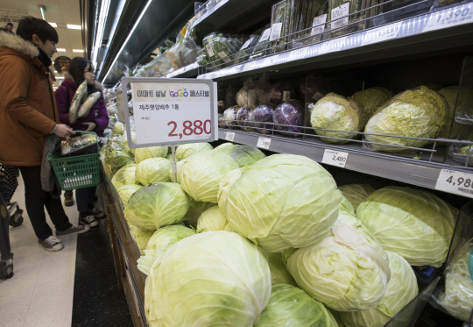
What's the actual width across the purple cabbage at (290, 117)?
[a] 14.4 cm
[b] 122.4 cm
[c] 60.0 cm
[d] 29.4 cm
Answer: [a] 14.4 cm
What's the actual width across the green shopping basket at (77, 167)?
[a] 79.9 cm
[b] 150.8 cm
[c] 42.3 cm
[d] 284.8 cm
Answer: [c] 42.3 cm
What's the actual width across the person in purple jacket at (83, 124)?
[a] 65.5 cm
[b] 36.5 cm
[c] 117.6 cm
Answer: [b] 36.5 cm
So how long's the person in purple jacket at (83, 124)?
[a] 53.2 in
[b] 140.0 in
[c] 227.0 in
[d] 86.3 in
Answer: [a] 53.2 in
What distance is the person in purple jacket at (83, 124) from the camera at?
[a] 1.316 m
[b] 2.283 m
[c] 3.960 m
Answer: [b] 2.283 m
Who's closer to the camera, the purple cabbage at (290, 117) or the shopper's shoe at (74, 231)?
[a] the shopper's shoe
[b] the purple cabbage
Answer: [b] the purple cabbage
